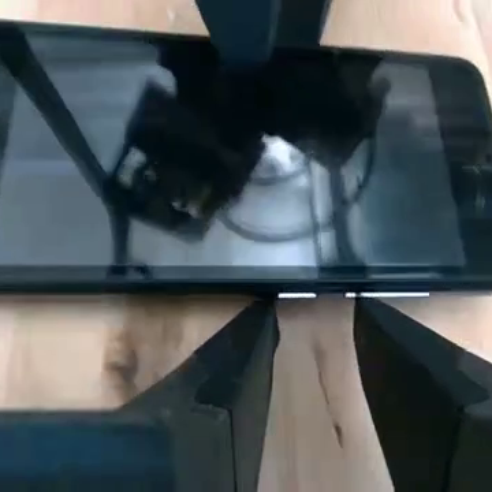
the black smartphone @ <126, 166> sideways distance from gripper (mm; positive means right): -47
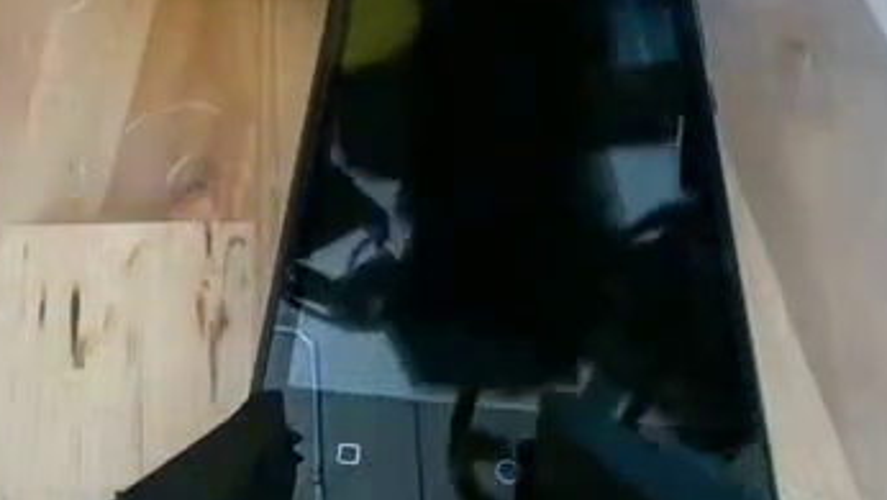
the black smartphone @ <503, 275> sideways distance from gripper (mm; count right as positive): 20
